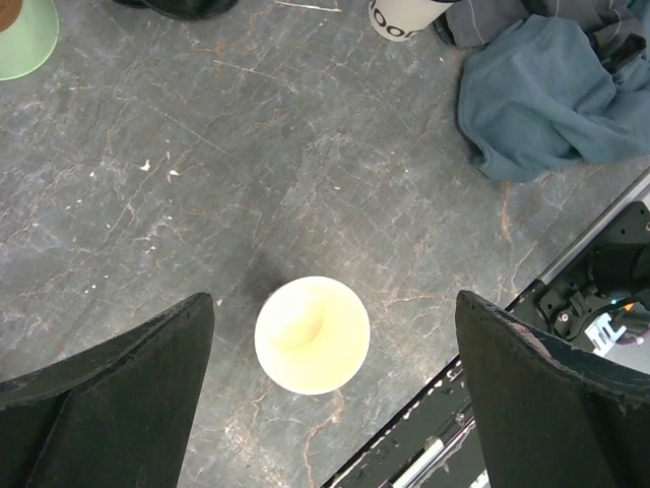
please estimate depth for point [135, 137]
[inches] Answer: 16.1 inches
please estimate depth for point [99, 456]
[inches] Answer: 3.1 inches
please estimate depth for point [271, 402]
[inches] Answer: 17.0 inches
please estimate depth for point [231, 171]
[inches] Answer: 16.9 inches
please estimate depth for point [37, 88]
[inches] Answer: 15.4 inches
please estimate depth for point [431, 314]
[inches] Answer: 18.6 inches
